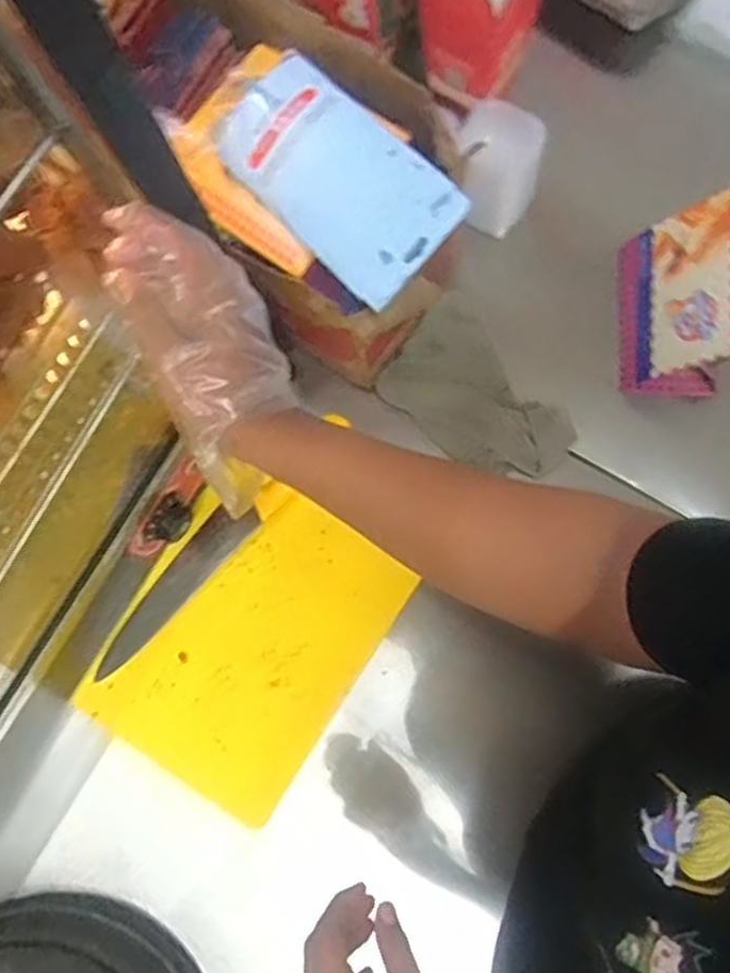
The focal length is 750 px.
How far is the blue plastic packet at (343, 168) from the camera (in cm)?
60.3
